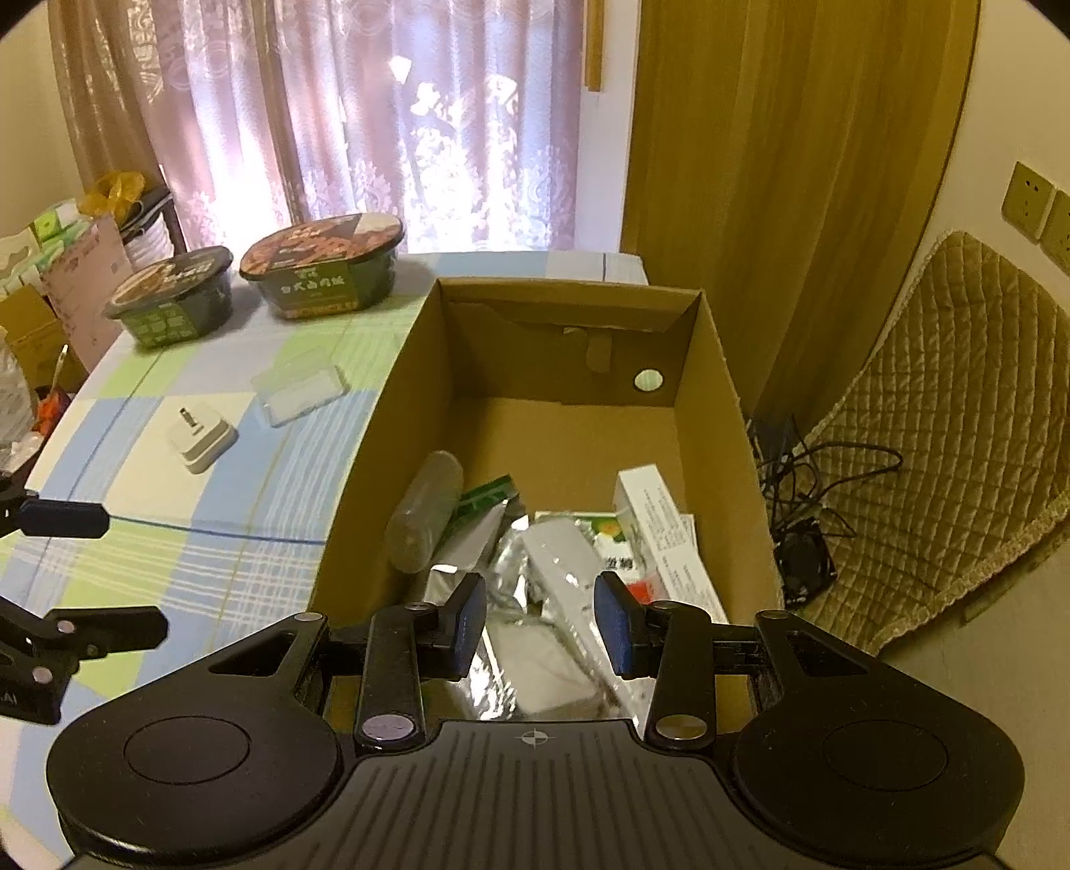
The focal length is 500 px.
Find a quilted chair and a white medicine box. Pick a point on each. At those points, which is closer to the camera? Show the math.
Quilted chair: pixel (949, 428), depth ≈ 48.5 cm
White medicine box: pixel (659, 528), depth ≈ 29.4 cm
Comparison: 29.4 < 48.5
Answer: white medicine box
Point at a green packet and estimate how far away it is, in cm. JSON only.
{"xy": [484, 499], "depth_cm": 33.0}
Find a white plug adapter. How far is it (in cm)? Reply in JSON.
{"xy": [200, 439], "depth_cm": 40.0}
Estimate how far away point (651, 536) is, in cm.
29.1
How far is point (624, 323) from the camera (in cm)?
38.0
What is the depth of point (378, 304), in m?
0.571
